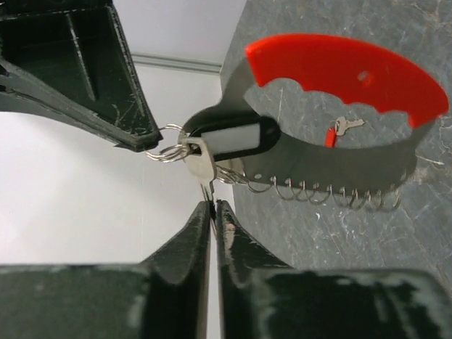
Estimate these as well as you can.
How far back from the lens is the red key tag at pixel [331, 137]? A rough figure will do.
43 centimetres.
